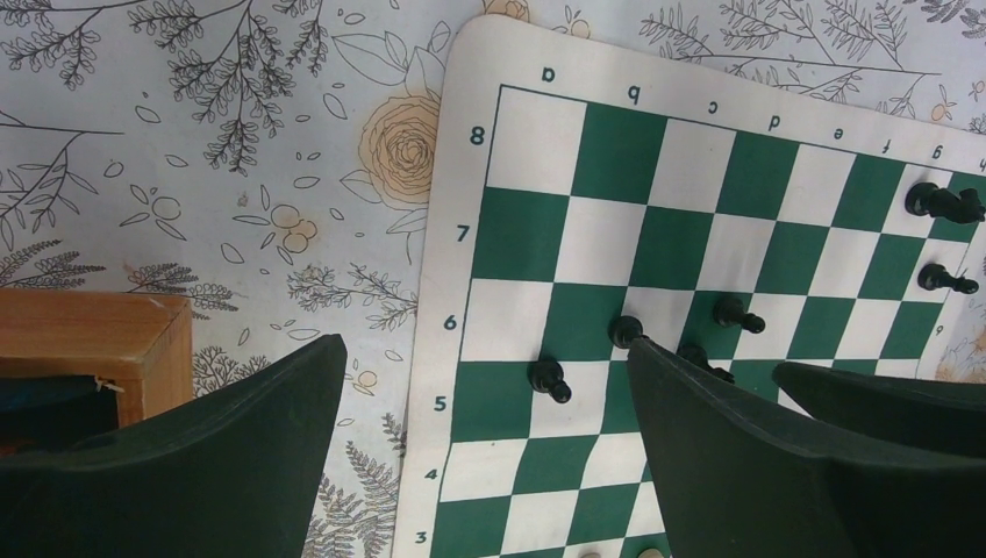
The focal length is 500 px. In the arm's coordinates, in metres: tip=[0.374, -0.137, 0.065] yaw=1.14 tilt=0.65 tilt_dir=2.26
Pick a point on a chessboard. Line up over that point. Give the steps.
Chessboard: pixel (655, 186)
Spot straight below the gripper: (445, 291)
Gap right in the picture ~ 0.092 m
Gap up in the picture ~ 0.039 m
Picture right, in the arm's axes = (cos(yaw), sin(yaw)) = (cos(1.14), sin(1.14)) = (0.418, 0.909)
Picture up, in the arm's axes = (-sin(yaw), cos(yaw)) = (-0.909, 0.418)
Move = gap right * picture right + gap up * picture up = 0.092 * (0.418, 0.909) + 0.039 * (-0.909, 0.418) = (0.003, 0.100) m
Goal = tip + move = (0.374, -0.137) + (0.003, 0.100) = (0.377, -0.037) m
Distance to move = sqrt(0.003**2 + 0.100**2) = 0.100 m
Lined up to begin with (within 0.02 m)? 0.100 >= 0.02, so no
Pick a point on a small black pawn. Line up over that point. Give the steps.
Small black pawn: pixel (933, 278)
Spot straight below the gripper: (445, 291)
Gap right in the picture ~ 0.277 m
Gap up in the picture ~ -0.016 m (as if seen from straight overhead; perspective puts the point's pixel above the landing spot)
Picture right, in the arm's axes = (cos(yaw), sin(yaw)) = (cos(1.14), sin(1.14)) = (0.418, 0.909)
Picture up, in the arm's axes = (-sin(yaw), cos(yaw)) = (-0.909, 0.418)
Move = gap right * picture right + gap up * picture up = 0.277 * (0.418, 0.909) + (-0.016) * (-0.909, 0.418) = (0.130, 0.245) m
Goal = tip + move = (0.374, -0.137) + (0.130, 0.245) = (0.504, 0.108) m
Distance to move = sqrt(0.130**2 + 0.245**2) = 0.277 m
Lined up to begin with (within 0.02 m)? 0.277 >= 0.02, so no
